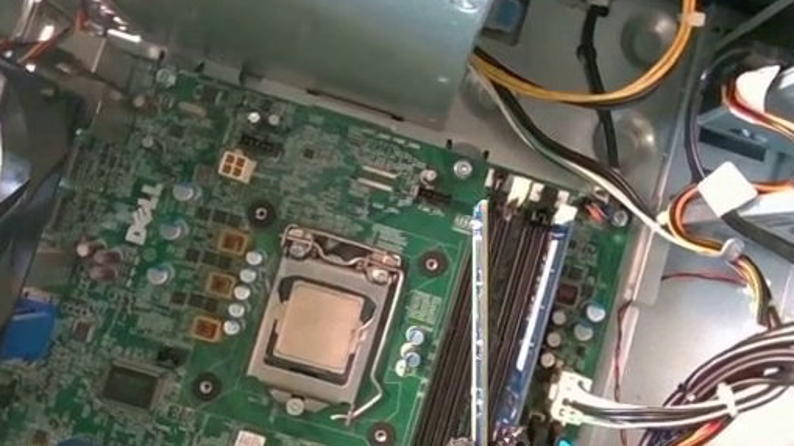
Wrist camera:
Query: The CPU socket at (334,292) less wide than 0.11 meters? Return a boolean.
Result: true
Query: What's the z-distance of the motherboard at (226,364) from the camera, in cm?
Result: 25.7 centimeters
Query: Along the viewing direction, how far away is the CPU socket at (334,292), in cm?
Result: 25.6 centimeters
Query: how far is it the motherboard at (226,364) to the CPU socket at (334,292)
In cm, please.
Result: 5.4 centimeters
